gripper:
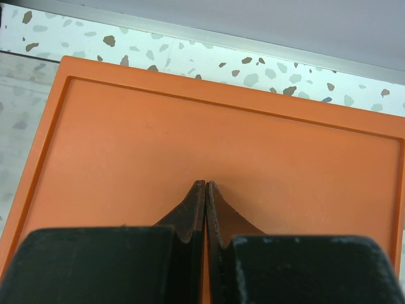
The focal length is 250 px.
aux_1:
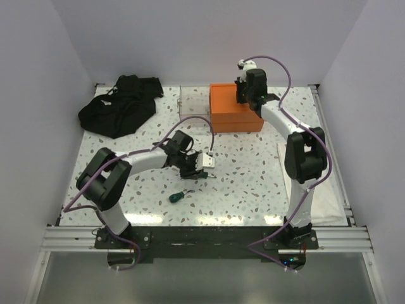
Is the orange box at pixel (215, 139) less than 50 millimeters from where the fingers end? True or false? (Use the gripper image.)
true
